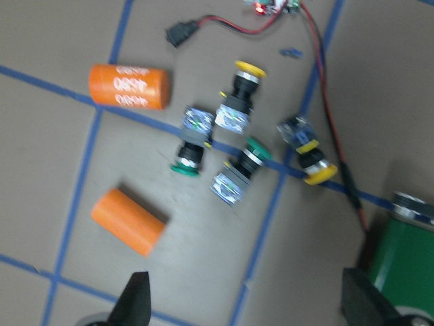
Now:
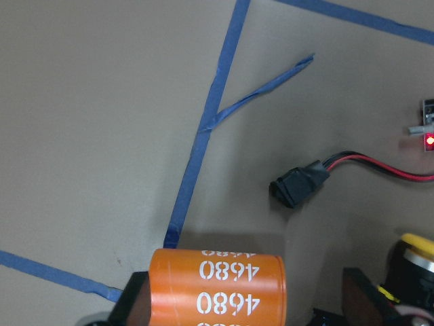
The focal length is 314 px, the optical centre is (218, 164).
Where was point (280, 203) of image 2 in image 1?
[172, 46]
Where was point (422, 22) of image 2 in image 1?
out of view
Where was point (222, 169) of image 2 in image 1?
[139, 24]
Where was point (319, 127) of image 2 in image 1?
[196, 0]
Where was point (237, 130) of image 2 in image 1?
[148, 1]
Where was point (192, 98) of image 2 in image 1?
out of view
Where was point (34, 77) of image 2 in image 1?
out of view
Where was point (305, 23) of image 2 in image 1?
out of view
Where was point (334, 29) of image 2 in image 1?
out of view
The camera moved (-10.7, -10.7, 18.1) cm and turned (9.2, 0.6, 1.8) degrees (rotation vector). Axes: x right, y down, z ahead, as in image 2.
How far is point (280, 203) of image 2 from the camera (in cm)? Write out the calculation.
Match in image 1: (172, 46)
Lens distortion: small
With the camera's turn undone = (172, 46) rotated by (-9.2, -0.6, -1.8) degrees = (168, 102)
Parallax in x = 168 − 280 = -112 px
Pixels from centre = 168 − 218 = -50 px
Depth = (focal length × move right − pixels from centre × move ahead) / parallax = (314 × (-10.7) − (-50) × 18.1) / (-112) = (-3359.8 − (-905)) / (-112) = -2454.8 / (-112) = 21.9 cm
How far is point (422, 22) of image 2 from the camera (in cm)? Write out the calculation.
Match in image 1: out of view, so can't triangulate
Depth ≈ 22.4 cm
